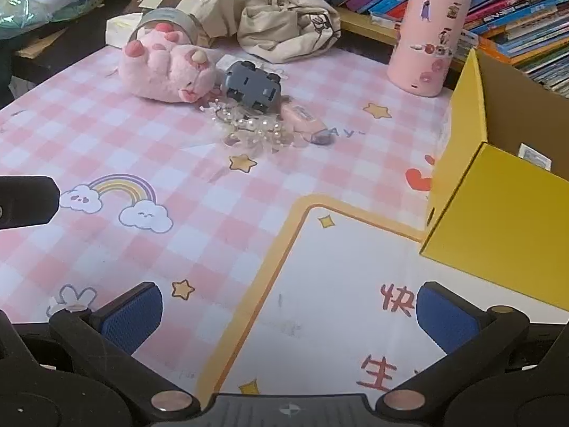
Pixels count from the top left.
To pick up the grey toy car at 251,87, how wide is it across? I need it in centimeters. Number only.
6.4
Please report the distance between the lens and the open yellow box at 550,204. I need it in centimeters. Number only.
23.5
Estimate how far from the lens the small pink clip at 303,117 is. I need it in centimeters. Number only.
40.3
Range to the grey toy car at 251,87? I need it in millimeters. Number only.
389
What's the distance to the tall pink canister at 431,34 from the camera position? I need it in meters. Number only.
0.466
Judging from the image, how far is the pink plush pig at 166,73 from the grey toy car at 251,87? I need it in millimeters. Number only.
90
